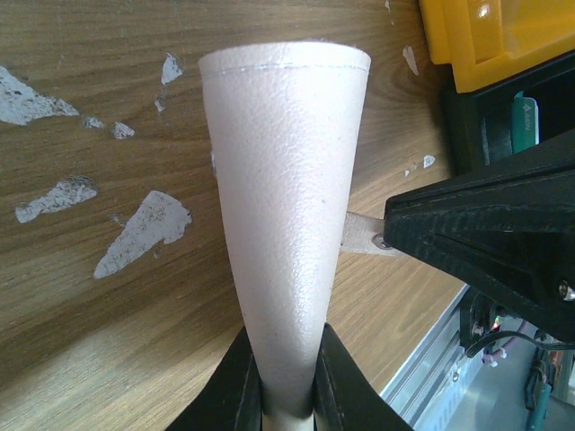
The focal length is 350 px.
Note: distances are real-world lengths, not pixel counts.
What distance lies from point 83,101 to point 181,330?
79 mm

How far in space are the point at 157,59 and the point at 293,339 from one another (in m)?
0.092

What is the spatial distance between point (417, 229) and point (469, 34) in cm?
12.7

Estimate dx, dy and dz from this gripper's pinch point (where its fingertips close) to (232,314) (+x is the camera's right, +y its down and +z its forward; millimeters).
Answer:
(-22, 4, 44)

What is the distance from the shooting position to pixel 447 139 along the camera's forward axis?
10.50 inches

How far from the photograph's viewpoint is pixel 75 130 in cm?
9.3

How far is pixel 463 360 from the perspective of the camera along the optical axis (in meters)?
0.359

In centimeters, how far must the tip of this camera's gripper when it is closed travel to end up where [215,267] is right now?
4.7

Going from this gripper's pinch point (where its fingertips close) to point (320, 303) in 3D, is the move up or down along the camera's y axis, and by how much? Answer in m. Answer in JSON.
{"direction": "up", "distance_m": 0.019}

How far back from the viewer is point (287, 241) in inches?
2.19

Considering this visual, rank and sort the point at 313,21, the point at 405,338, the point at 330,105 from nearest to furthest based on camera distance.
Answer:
the point at 330,105
the point at 313,21
the point at 405,338

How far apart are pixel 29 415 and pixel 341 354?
0.285 feet

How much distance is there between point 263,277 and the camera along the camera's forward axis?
58mm

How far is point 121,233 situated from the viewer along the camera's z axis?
10.5cm

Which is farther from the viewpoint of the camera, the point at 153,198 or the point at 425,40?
the point at 425,40

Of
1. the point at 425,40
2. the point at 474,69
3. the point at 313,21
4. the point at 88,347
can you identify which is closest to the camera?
the point at 88,347

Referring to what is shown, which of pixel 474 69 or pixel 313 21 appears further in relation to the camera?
pixel 474 69

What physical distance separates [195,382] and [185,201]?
6.8 centimetres

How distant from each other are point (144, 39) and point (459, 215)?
0.114 m

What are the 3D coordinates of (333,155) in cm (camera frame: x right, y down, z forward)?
(0.8, -1.0, 5.6)

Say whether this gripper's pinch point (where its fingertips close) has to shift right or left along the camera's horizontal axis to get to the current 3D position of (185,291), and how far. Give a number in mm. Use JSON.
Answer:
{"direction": "left", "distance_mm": 36}

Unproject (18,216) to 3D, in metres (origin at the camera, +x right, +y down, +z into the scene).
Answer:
(-0.067, -0.001, 0.087)

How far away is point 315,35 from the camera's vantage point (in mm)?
152

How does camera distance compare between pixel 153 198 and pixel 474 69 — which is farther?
pixel 474 69

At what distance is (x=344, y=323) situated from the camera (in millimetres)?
197

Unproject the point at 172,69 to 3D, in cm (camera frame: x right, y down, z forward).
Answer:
(-3.5, -4.7, 11.0)

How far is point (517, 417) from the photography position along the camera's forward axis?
639 mm
